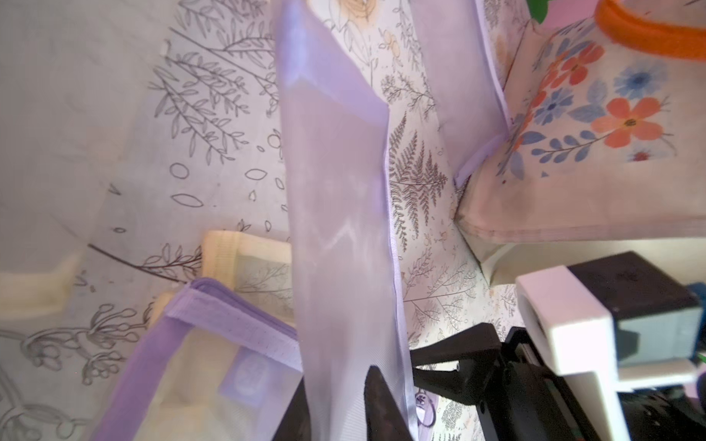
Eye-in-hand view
the surface at (487, 221) distance from lens: 10 in.
real distance the surface at (340, 33) to the surface at (275, 179): 4 in.
camera range to the surface at (52, 120): 3 in.
distance camera to the surface at (420, 414): 9 in.
the surface at (651, 49) observed depth: 7 in.
